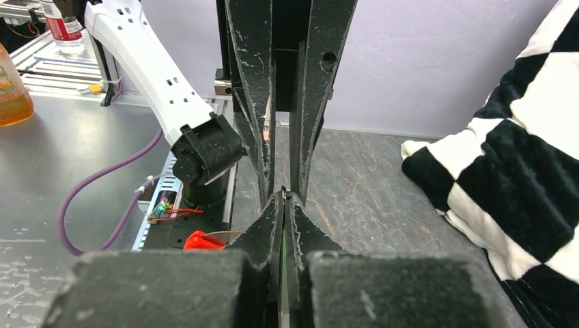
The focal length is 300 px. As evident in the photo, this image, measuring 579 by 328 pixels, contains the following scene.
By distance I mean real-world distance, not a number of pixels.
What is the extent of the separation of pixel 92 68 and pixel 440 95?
874mm

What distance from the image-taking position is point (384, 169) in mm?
617

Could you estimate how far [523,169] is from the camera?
41.7 cm

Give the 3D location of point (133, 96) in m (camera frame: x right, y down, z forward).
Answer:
(-0.354, -0.158, 0.672)

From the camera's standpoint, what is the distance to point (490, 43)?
0.648 metres

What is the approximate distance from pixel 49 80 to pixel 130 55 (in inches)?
18.49

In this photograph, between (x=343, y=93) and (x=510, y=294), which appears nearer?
(x=510, y=294)

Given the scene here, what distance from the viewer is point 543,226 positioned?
0.393 metres

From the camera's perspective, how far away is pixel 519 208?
1.348 feet

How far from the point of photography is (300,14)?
142 millimetres

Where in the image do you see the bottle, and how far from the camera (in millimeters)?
(59, 24), 730 millimeters

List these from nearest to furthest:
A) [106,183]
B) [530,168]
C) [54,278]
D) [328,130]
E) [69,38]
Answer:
[54,278], [530,168], [106,183], [328,130], [69,38]

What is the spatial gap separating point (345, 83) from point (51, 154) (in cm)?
61.0

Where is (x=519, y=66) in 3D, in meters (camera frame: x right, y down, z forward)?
(0.409, -0.174, 0.517)

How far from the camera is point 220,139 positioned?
1.297 ft

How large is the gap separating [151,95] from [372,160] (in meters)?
0.444

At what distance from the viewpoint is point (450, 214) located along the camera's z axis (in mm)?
518

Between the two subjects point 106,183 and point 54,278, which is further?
point 106,183
